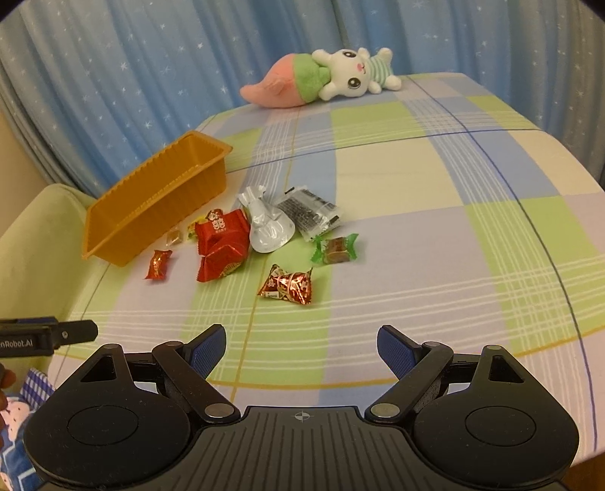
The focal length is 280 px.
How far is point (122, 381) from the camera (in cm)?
6.0
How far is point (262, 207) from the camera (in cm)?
32.4
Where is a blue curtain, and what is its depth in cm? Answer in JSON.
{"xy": [113, 76], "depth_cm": 67.4}
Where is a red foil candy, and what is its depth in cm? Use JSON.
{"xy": [287, 286], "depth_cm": 24.7}
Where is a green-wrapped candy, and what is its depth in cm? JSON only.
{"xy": [336, 247], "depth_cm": 26.1}
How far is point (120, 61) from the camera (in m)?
0.64
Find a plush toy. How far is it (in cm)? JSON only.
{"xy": [321, 76], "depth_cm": 51.9}
